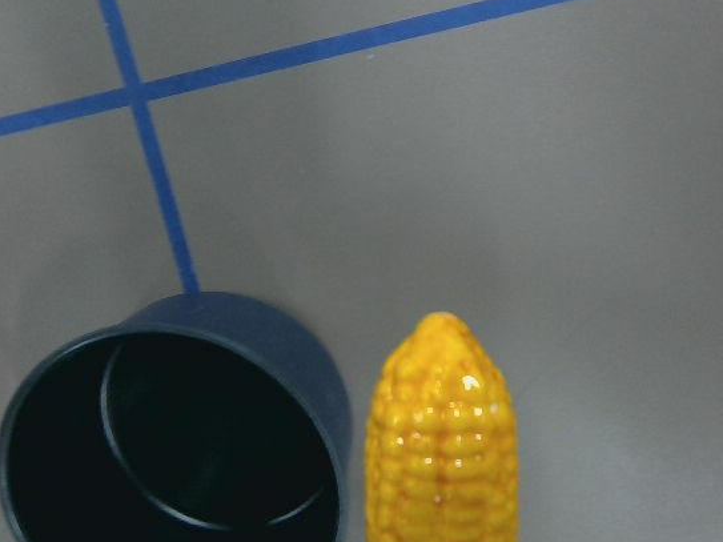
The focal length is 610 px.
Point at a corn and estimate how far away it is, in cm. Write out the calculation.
Pixel: (440, 445)
Endpoints: (365, 444), (514, 444)
Span in the image = 514 - 365 = 149 px
Actual span ~ 3.5 cm
Depth = focal length * actual span / span in the image = 610 * 3.5 / 149 = 14.3 cm
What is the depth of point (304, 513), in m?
0.342
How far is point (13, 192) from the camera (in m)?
0.339
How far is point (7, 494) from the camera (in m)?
0.286
